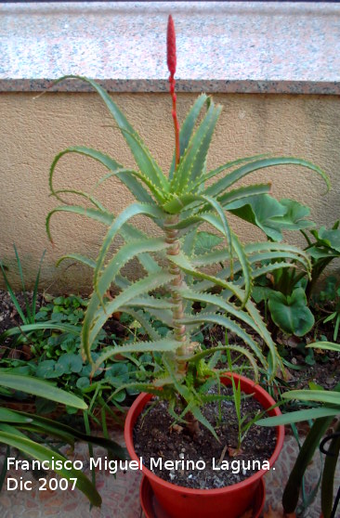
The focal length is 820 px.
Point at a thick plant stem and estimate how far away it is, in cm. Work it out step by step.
Location: (179, 314)
Opposite edges: (170, 217), (194, 436)
Size in the image = √((194 - 170)² + (436 - 217)²) = 220 px
Physical size ≈ 42.1 cm
Distance from the camera = focal length × physical size / size in the image = 820 × 42.1 / 220 = 156.9 cm
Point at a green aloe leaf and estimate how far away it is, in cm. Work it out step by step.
Location: (256, 167)
Opposite edges: (207, 187), (319, 167)
Size in the image = √((319 - 207)² + (187 - 167)²) = 114 px
Physical size ≈ 19.5 cm
Distance from the camera = focal length × physical size / size in the image = 820 × 19.5 / 114 = 140.3 cm
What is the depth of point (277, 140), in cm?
199.5
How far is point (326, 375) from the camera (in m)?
2.071
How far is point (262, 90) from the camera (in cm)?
188.0
